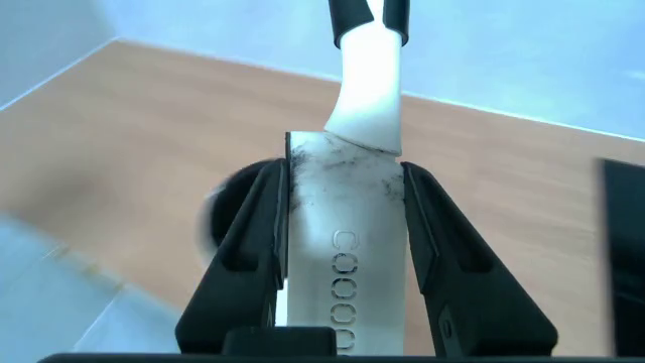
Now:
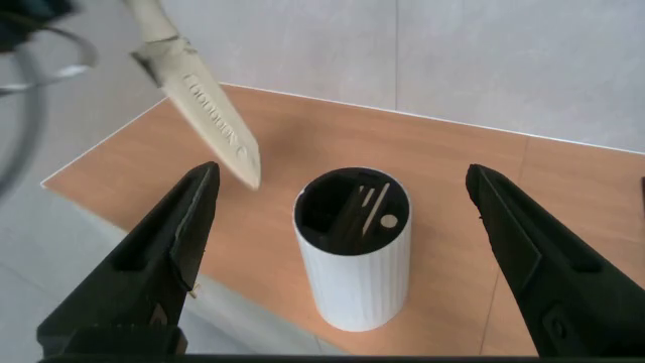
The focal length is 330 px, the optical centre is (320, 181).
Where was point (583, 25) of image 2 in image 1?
out of view
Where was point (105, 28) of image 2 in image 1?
out of view
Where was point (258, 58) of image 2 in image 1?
[196, 14]
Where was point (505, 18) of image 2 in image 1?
out of view
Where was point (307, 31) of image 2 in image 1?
out of view
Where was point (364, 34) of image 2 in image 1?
out of view
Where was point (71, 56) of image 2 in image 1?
out of view
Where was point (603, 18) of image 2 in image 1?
out of view
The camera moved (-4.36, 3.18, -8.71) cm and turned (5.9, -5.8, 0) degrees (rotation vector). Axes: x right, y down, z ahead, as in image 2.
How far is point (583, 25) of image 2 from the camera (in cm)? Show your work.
Same point in image 1: out of view, so can't triangulate
Depth by eye ≈ 57.0 cm
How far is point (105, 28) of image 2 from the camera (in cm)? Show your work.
Same point in image 1: out of view, so can't triangulate
Depth by eye ≈ 93.4 cm
